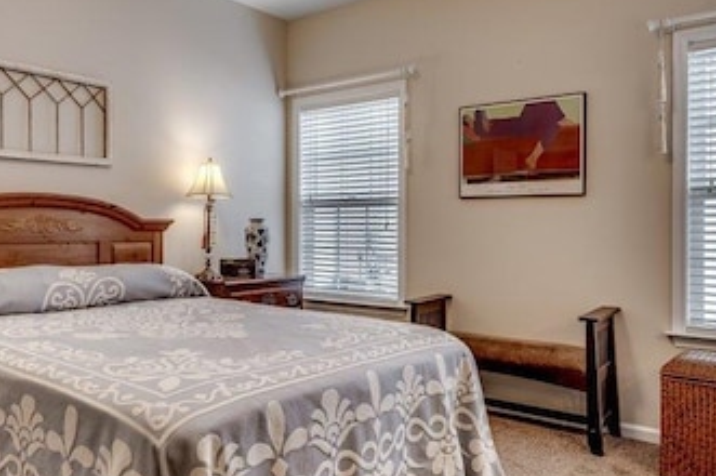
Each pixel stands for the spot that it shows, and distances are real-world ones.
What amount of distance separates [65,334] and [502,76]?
2.79m

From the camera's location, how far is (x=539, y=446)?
3.36m

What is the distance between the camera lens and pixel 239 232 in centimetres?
442

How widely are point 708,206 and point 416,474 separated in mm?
2052

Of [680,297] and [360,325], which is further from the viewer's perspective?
[680,297]

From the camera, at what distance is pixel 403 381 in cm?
215

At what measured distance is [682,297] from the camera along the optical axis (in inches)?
134

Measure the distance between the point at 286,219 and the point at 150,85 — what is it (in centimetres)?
148

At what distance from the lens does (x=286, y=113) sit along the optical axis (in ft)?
15.7

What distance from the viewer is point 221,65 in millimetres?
4233

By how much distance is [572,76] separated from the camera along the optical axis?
366 cm

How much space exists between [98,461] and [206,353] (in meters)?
0.56

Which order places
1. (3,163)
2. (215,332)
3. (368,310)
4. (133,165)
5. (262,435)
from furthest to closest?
(368,310) → (133,165) → (3,163) → (215,332) → (262,435)

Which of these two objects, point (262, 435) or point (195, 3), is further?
point (195, 3)

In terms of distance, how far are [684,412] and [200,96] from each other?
305 cm

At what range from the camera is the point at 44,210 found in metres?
3.14

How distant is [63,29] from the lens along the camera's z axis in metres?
3.27

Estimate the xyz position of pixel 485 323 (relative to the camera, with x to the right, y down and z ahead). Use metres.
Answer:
(0.71, 0.48, 3.99)

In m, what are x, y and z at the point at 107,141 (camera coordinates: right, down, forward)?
(-1.41, -0.54, 3.51)

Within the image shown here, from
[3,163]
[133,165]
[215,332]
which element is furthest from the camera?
[133,165]

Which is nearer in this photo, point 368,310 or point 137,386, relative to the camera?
point 137,386

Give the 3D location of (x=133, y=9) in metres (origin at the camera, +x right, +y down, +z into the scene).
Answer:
(-1.31, -1.32, 3.62)

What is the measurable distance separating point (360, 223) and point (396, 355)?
2.38 meters
